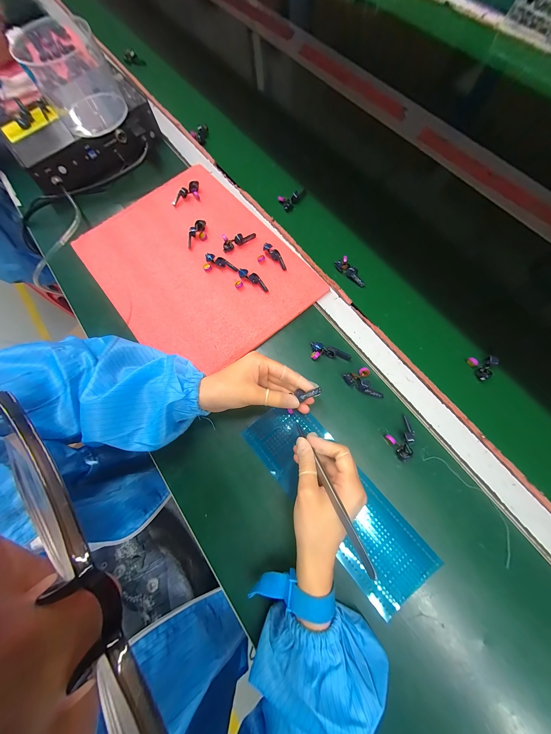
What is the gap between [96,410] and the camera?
0.23 m

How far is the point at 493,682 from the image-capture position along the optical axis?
22.4 cm

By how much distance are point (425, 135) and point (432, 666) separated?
0.78 metres

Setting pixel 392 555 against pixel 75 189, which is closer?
pixel 392 555

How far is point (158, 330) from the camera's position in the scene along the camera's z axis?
33.4 cm

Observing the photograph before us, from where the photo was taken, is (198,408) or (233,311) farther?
(233,311)

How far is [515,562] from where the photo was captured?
0.24 m

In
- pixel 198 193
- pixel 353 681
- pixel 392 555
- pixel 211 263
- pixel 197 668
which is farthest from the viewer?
pixel 198 193

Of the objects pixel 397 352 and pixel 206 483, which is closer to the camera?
pixel 206 483

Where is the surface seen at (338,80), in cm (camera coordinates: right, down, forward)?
(15.4, -69.5, 56.2)

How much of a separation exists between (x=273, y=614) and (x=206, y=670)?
7.0 cm

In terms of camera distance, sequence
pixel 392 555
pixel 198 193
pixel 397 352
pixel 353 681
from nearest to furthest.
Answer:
1. pixel 353 681
2. pixel 392 555
3. pixel 397 352
4. pixel 198 193

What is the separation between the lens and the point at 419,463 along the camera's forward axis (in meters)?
0.28

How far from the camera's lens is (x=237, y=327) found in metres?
0.33

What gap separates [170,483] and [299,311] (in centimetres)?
27.8

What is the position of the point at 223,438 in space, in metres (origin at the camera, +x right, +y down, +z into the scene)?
(-0.066, 0.091, 0.295)

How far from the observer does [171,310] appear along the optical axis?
34.2 cm

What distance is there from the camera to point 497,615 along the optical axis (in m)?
0.24

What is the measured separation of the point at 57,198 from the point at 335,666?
73.1 centimetres

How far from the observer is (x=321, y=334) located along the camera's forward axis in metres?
0.33

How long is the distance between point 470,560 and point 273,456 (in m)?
0.23

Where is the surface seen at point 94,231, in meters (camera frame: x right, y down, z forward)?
(-0.307, -0.231, 0.393)

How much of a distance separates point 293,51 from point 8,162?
65.7cm
